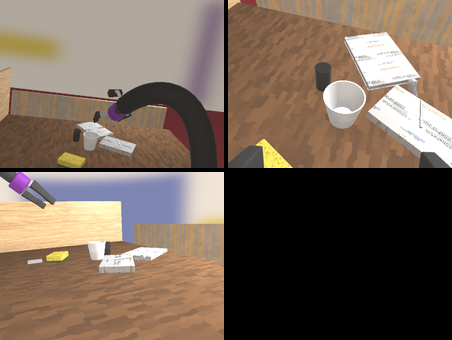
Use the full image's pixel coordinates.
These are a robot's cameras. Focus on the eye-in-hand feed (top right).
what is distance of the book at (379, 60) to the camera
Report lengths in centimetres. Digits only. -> 55.1
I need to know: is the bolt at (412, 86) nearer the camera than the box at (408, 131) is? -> no
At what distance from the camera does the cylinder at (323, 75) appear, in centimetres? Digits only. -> 43.8
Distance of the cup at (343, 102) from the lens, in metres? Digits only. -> 0.437
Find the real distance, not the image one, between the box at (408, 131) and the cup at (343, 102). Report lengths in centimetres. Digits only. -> 15.4
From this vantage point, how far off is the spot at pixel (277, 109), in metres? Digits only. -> 0.435
